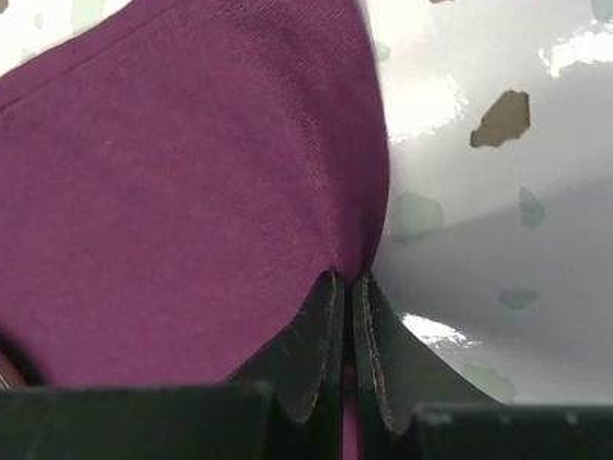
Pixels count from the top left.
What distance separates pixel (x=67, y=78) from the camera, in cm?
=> 17.9cm or so.
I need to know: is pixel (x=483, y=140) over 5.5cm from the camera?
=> yes
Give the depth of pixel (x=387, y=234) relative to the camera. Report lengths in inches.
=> Estimated at 5.6in.
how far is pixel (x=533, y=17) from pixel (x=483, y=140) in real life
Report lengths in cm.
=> Somewhere around 2.6cm.
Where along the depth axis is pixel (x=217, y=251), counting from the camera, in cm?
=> Its depth is about 16.9cm.
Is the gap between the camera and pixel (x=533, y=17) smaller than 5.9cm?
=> no
